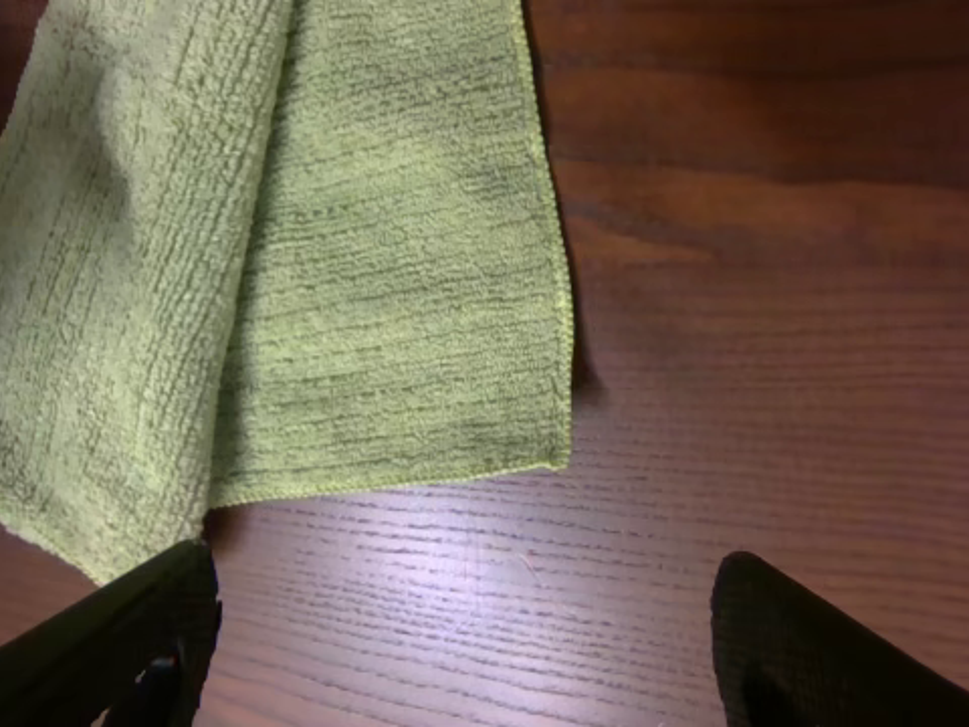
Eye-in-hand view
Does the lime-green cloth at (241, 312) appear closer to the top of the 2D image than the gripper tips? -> Yes
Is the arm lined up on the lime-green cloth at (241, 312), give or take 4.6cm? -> No
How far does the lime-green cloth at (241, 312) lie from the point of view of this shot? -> 21.6cm
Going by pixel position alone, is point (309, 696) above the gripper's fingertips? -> No
